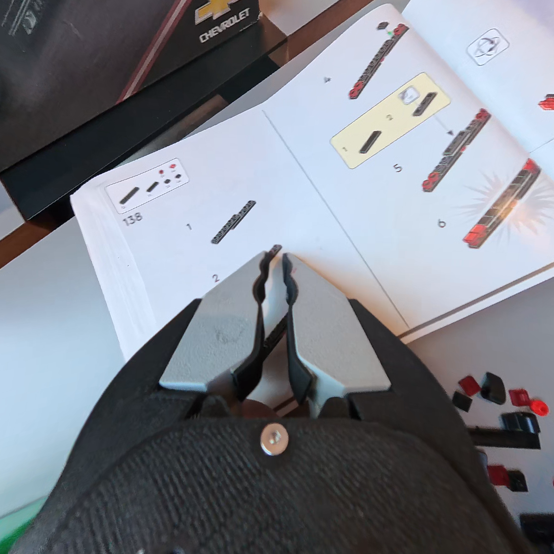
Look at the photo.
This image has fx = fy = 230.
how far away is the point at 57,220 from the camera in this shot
approx. 7.2 inches
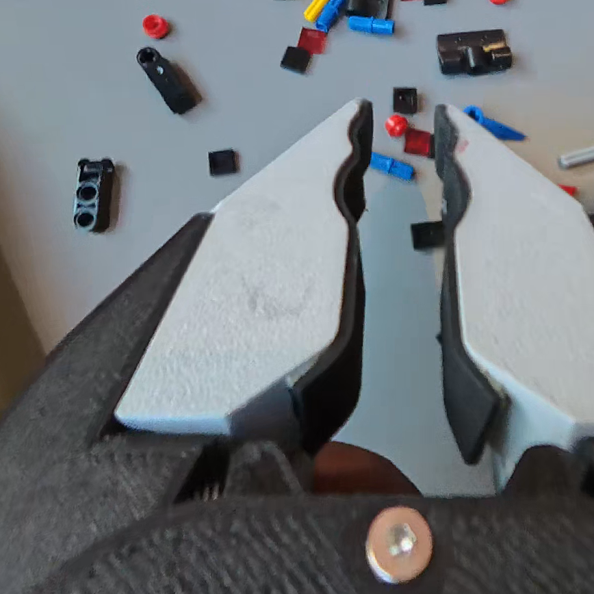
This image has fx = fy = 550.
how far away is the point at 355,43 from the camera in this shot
approx. 6.9 inches
